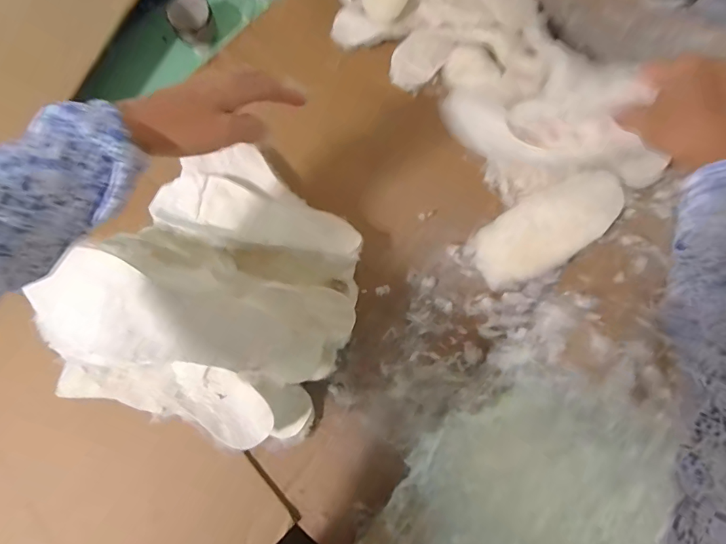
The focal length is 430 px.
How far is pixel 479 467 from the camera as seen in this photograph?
1.555 ft

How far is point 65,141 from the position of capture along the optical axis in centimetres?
25.6

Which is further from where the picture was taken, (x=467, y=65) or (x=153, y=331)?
(x=467, y=65)

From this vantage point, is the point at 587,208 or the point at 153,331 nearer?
the point at 153,331

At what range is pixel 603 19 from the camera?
54.0 centimetres

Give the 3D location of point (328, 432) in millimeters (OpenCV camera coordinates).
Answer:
(-42, 195, 526)

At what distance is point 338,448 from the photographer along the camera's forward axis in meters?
0.521

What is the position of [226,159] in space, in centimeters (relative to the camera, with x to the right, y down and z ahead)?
(-18.2, -15.1, 56.9)

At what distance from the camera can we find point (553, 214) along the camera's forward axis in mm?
510

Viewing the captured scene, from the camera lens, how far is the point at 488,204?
57.9 cm

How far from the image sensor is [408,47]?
612mm

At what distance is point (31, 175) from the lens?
249 mm

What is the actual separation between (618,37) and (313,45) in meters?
0.410

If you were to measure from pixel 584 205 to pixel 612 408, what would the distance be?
227 mm

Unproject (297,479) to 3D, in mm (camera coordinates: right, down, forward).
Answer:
(-78, 246, 514)

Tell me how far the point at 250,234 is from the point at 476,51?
0.401 metres

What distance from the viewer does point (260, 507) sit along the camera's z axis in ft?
1.664

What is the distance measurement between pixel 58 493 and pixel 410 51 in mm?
691

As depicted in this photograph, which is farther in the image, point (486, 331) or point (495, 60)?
point (495, 60)

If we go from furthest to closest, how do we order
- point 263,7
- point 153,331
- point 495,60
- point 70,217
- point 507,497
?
point 263,7
point 495,60
point 507,497
point 153,331
point 70,217

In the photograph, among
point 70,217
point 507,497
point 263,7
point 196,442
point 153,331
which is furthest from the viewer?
point 263,7

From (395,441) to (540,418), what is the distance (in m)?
0.167

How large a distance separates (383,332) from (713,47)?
48.8 cm
